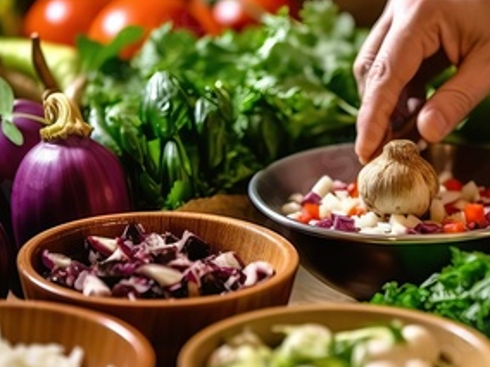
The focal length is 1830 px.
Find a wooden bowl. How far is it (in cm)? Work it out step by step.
Position in the image: (166, 312)
Edges: (21, 274), (290, 281)
Size in the image = √((290 − 21)² + (281 − 274)²) = 269 px
True size ≈ 14.5 cm
Distance from the camera = focal length × true size / size in the image = 1830 × 14.5 / 269 = 98.6 cm
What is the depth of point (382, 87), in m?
1.20
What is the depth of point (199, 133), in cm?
120.7
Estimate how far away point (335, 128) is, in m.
1.31
